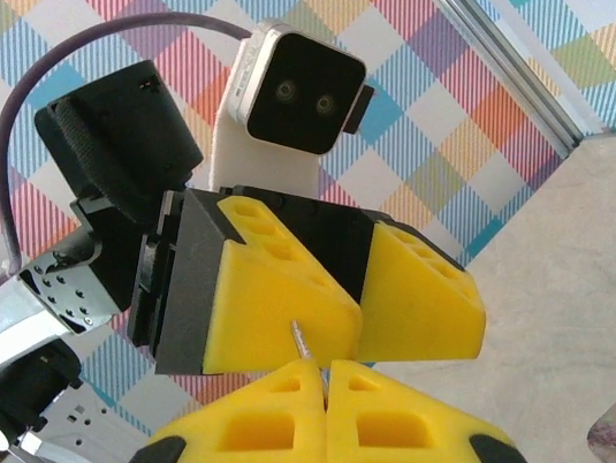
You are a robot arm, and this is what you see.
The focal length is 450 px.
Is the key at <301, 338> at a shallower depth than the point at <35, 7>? Yes.
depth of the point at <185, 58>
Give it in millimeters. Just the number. 729
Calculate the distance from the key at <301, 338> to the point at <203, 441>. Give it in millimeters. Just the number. 45
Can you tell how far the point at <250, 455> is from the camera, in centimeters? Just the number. 6.2
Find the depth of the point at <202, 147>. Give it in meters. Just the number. 0.747
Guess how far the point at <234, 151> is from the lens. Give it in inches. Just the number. 7.4
